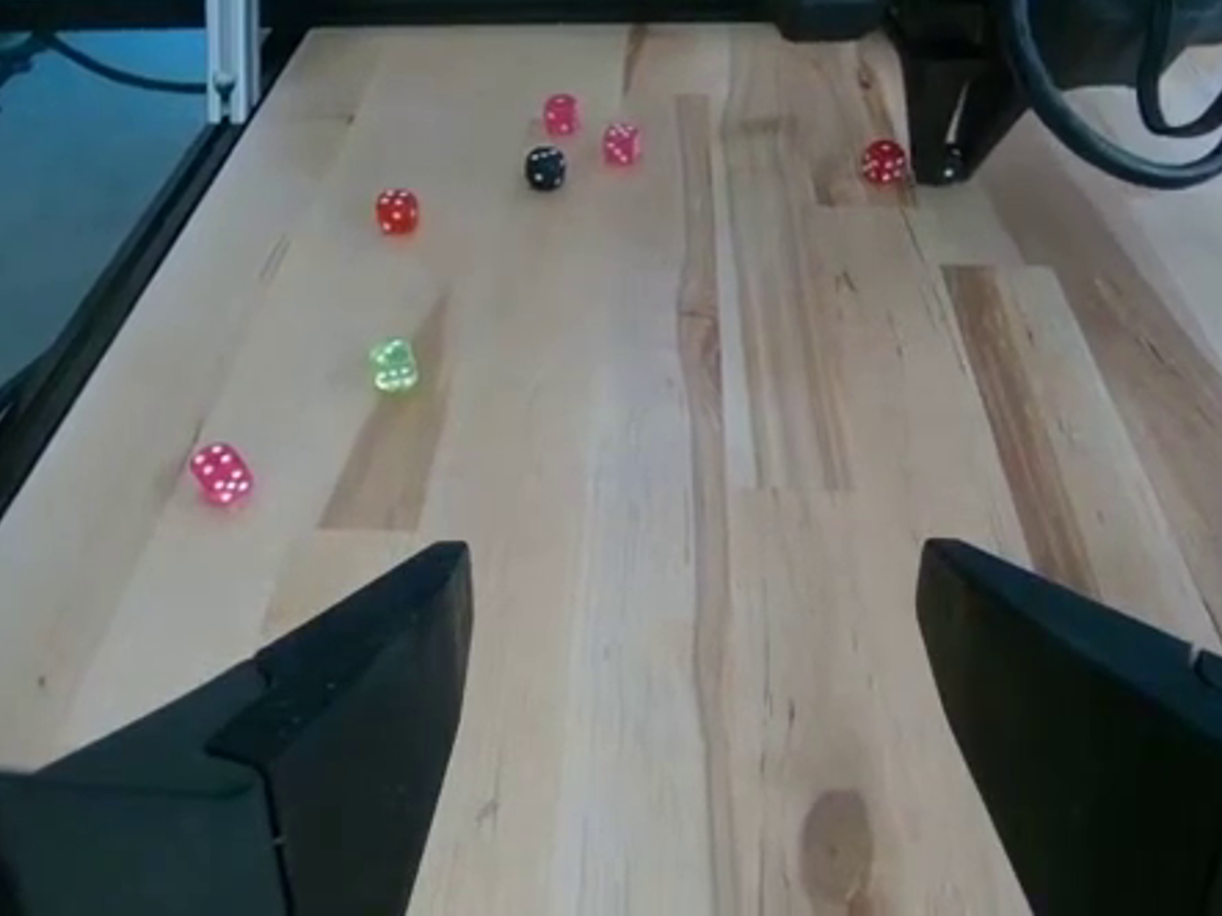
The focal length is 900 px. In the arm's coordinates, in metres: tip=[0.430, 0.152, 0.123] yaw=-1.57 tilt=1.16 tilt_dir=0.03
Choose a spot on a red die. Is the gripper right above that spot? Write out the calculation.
Red die: at (216, 464)
Where the gripper would land: (713, 906)
Gap right in the image ≈ -0.145 m
Gap up in the image ≈ 0.120 m
Image right, in the arm's axes = (cos(yaw), sin(yaw)) = (cos(-1.57), sin(-1.57)) = (0.001, -1.000)
Image up, in the arm's axes = (-sin(yaw), cos(yaw)) = (1.000, 0.001)
Move = gap right * image right + gap up * image up = -0.145 * (0.001, -1.000) + 0.120 * (1.000, 0.001) = (0.120, 0.145) m
New position = tip + move = (0.430, 0.152) + (0.120, 0.145) = (0.550, 0.297) m
Length of the move = sqrt(0.120^2 + 0.145^2) = 0.188 m
Lined up (within 0.02 m)? 0.188 >= 0.02, so no
